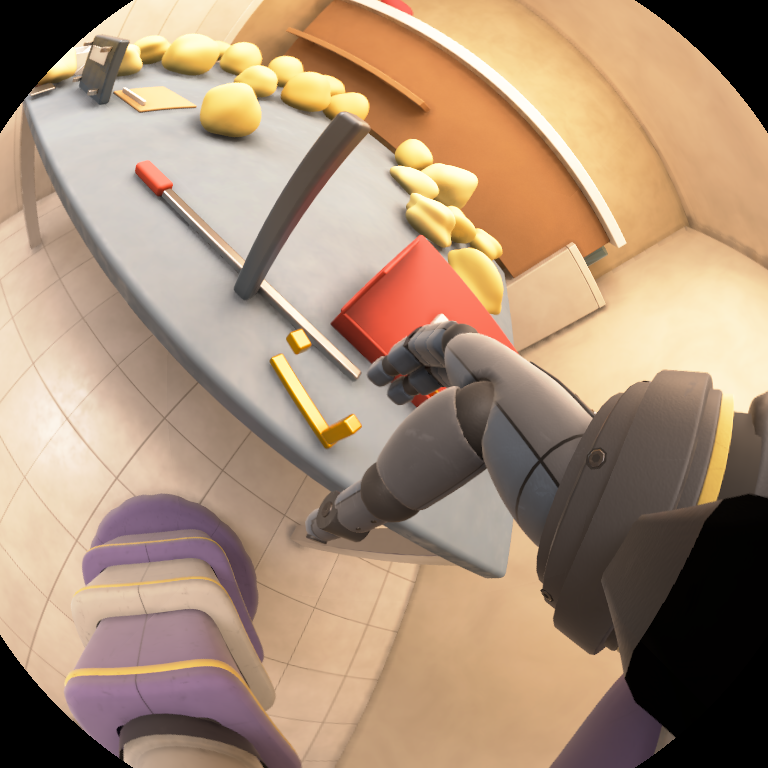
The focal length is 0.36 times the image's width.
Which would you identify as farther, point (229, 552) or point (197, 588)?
point (229, 552)

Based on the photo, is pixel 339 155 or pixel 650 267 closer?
pixel 339 155

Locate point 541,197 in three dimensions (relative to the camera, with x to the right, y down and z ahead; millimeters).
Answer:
(979, -1159, 1247)

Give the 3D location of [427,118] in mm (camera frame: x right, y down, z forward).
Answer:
(269, -1639, 1132)

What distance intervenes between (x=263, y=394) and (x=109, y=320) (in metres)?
1.143

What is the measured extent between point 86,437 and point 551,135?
2.558m

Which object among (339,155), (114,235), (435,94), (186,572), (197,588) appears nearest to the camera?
(339,155)

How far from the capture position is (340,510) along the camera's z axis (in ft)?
0.310

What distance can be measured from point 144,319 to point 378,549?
63.4 cm

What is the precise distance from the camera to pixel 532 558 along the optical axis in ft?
2.844

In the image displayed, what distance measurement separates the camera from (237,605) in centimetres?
38.1

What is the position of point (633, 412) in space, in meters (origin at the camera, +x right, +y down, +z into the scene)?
(0.044, 0.005, 0.035)

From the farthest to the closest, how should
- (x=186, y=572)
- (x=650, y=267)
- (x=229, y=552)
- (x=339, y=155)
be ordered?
(x=650, y=267) → (x=229, y=552) → (x=186, y=572) → (x=339, y=155)

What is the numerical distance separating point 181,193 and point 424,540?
589 millimetres

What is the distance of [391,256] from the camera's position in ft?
1.792

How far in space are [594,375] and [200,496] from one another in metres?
1.951

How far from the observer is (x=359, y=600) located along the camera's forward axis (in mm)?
978

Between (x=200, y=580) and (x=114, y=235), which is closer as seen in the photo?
(x=114, y=235)

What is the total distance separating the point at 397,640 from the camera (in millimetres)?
944

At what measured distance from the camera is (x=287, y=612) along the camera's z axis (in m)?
0.771

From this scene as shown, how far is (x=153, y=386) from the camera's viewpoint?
0.797m

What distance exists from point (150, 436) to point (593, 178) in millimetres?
2981

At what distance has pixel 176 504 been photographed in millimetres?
588
